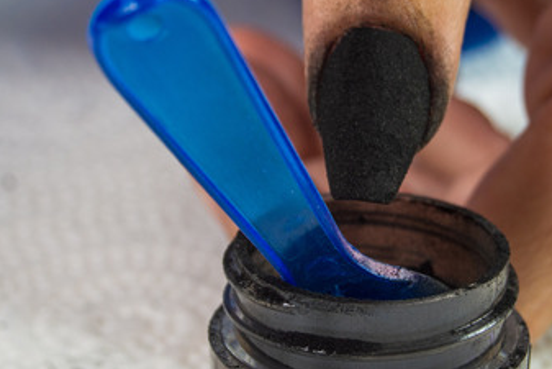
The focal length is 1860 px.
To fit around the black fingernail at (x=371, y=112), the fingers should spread 1.3 centimeters.
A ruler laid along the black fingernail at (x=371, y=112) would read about 2.0 centimeters.
